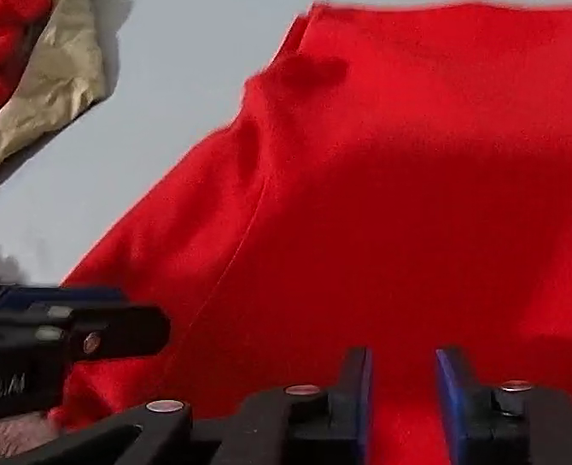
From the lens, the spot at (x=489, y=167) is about 24.6 cm away.
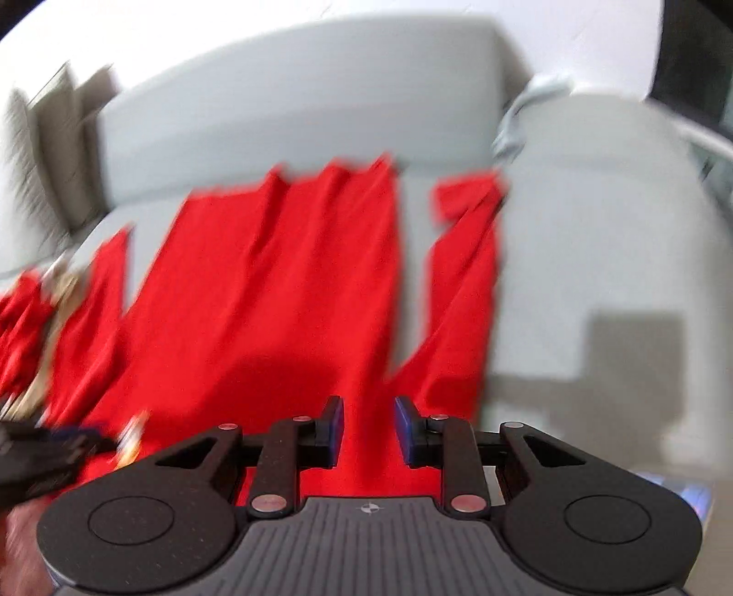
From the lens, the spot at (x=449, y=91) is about 40.2 cm away.
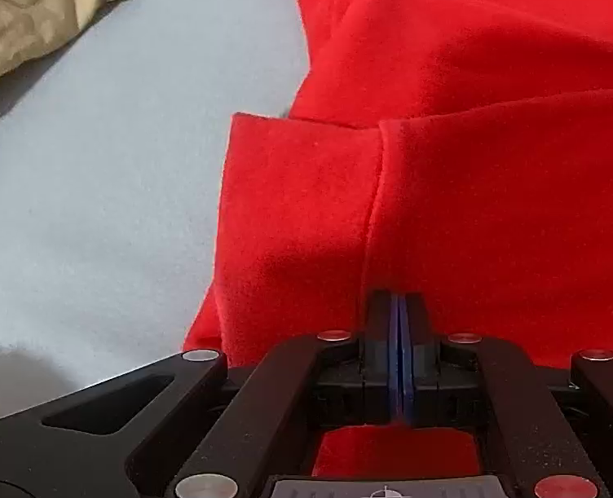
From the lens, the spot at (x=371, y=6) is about 18.4 cm away.
